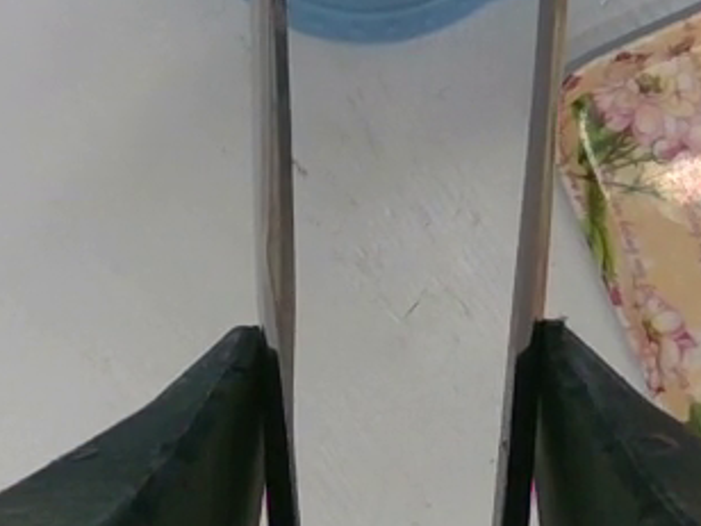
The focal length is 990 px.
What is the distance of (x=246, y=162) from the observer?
366 millimetres

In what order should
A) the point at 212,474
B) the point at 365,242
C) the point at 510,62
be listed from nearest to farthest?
1. the point at 212,474
2. the point at 510,62
3. the point at 365,242

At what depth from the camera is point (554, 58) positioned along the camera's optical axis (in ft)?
1.067

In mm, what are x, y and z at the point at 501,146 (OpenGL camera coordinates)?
(54, 41, -344)

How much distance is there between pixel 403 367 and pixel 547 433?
24.1 cm

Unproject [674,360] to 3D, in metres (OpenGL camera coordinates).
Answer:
(0.116, -0.035, -0.345)

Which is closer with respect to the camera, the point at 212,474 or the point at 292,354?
the point at 212,474

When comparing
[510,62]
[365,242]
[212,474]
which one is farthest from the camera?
[365,242]

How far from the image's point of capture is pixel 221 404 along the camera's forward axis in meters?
0.112

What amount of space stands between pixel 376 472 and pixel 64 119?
7.09 inches

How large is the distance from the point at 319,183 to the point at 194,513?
271mm

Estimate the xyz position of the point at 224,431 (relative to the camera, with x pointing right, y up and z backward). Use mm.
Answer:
(-14, -18, -109)

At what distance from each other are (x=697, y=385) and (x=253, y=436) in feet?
0.840

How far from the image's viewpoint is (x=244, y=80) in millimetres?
360

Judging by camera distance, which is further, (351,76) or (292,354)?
(292,354)

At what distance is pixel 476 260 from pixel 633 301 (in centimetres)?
5.7

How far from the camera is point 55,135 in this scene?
1.249 feet

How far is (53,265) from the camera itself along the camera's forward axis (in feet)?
1.290

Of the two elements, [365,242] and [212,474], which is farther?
[365,242]

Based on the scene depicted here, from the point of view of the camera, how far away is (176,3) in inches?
14.13

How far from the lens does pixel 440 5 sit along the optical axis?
0.324 m

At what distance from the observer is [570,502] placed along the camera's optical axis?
0.372 feet

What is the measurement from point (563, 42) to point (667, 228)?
7.4 centimetres
